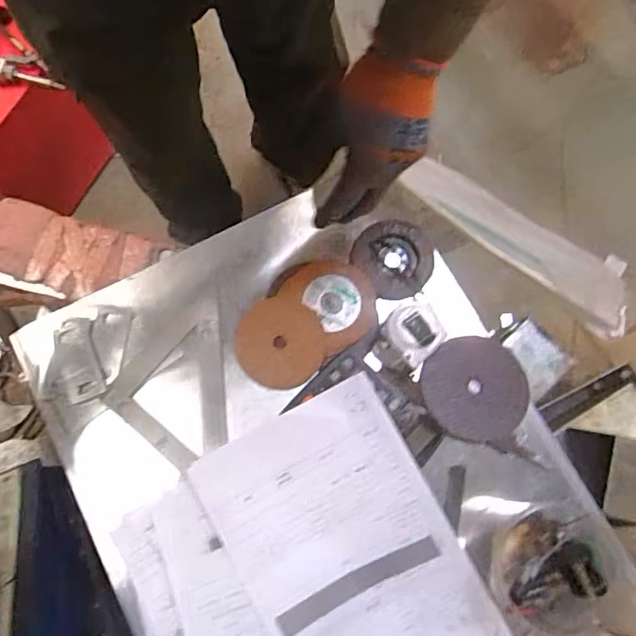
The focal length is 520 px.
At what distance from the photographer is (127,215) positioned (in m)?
1.283

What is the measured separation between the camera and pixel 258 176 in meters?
1.225

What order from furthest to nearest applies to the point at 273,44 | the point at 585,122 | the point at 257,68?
the point at 585,122, the point at 257,68, the point at 273,44

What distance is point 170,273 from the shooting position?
0.611 m

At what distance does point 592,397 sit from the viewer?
1.167m

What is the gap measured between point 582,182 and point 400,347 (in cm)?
107.3

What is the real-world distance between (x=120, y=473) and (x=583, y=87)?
1.550m

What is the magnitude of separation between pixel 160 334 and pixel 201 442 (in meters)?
0.134

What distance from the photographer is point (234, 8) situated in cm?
62.6

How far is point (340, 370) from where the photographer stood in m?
0.580

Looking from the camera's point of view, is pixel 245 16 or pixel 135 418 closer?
pixel 135 418

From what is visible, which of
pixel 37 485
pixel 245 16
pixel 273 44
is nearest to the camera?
pixel 37 485

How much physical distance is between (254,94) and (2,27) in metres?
0.467

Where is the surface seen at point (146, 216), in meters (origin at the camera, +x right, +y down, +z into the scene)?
(-0.438, -0.253, 1.294)

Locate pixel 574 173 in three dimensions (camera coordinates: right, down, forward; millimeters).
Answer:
(648, -364, 1400)

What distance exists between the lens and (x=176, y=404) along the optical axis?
564 mm

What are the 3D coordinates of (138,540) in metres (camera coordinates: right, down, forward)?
(-0.186, 0.229, 0.511)

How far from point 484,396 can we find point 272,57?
1.988 ft

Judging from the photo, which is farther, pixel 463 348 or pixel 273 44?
pixel 273 44

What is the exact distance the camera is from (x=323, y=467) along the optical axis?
538 mm

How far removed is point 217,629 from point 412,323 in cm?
37.3

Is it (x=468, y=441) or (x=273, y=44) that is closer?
(x=468, y=441)

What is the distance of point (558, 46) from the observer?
1394 millimetres
